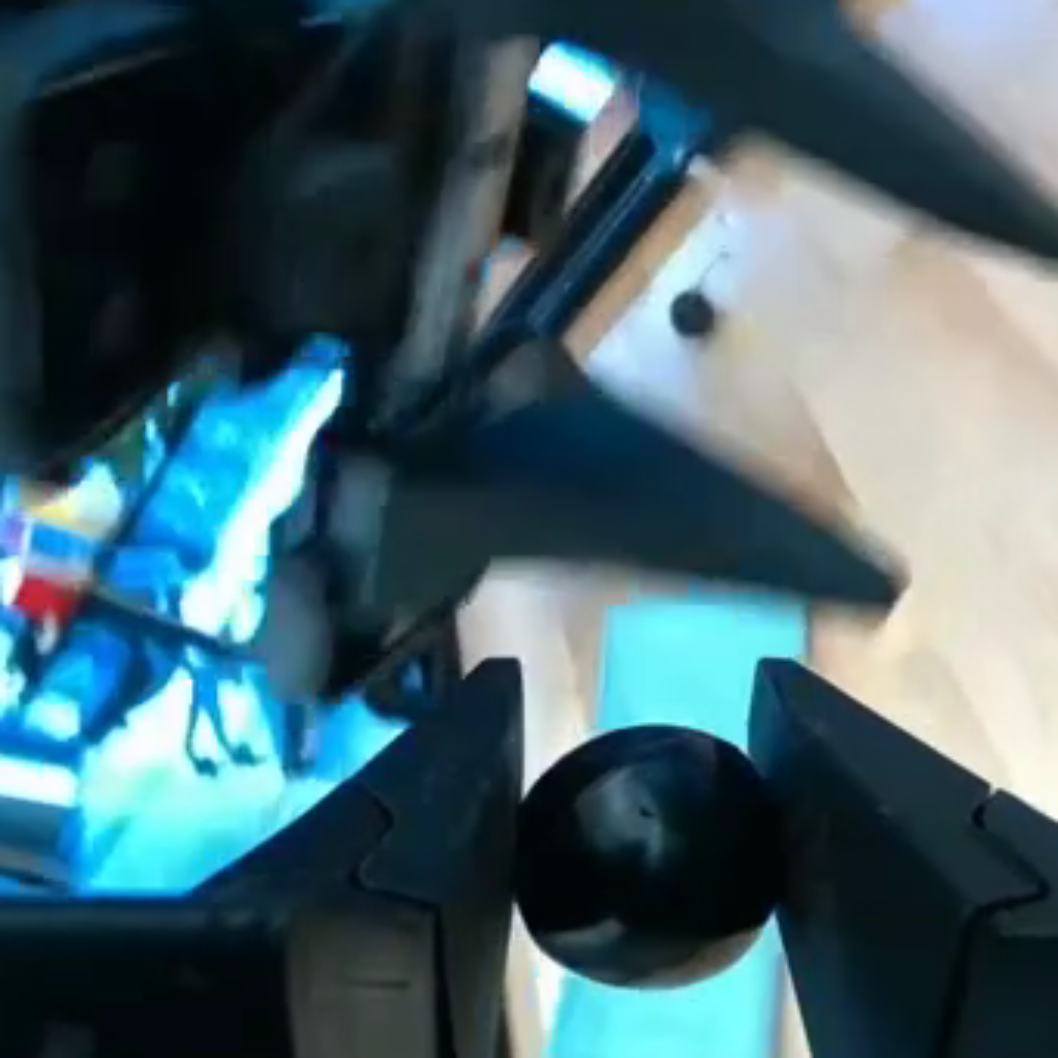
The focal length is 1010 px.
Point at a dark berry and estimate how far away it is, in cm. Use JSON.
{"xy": [640, 854], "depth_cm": 8.9}
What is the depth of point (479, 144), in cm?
14.8
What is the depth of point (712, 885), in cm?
9.0
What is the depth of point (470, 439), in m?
0.175
